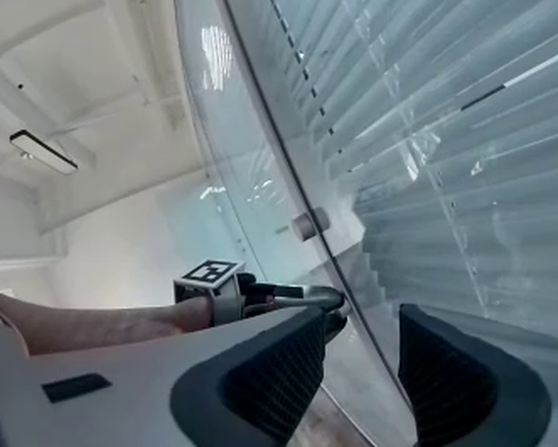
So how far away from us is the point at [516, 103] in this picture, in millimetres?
Its depth is about 69 mm.
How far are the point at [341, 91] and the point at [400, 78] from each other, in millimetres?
It's about 74 mm.
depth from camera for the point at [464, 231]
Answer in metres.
It's roughly 0.130 m from the lens.
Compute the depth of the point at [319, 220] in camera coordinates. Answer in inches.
The camera is 11.5 in from the point at [319, 220].
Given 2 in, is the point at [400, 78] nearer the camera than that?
No
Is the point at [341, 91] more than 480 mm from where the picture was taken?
No
